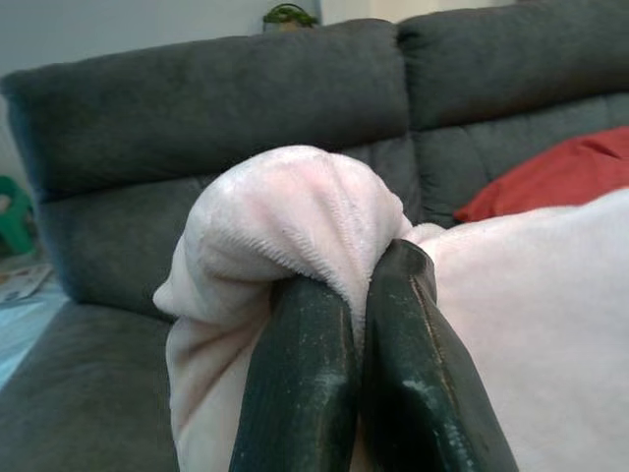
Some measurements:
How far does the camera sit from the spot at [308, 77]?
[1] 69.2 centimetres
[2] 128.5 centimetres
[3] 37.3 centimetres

[1] 69.2 centimetres

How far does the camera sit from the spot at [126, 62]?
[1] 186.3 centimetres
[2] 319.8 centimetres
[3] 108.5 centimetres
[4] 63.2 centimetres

[4] 63.2 centimetres

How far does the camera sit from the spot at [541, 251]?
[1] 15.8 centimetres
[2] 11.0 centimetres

[2] 11.0 centimetres

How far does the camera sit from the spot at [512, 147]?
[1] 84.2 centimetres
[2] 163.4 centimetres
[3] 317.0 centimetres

[1] 84.2 centimetres

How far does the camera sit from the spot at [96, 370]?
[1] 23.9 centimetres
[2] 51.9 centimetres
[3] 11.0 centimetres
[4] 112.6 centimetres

[2] 51.9 centimetres

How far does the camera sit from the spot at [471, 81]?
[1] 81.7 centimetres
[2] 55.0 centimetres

[1] 81.7 centimetres

